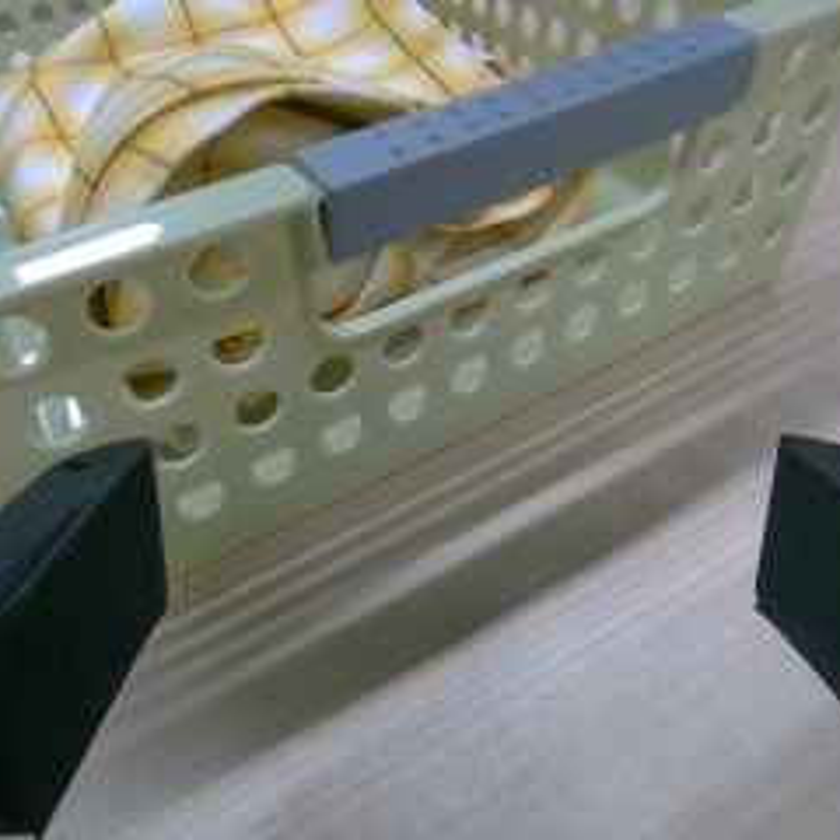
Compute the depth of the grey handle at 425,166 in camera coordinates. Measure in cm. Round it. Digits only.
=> 10
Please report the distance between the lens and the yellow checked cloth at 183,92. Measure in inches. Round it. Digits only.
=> 6
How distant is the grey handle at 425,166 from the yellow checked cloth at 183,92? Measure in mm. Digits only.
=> 82
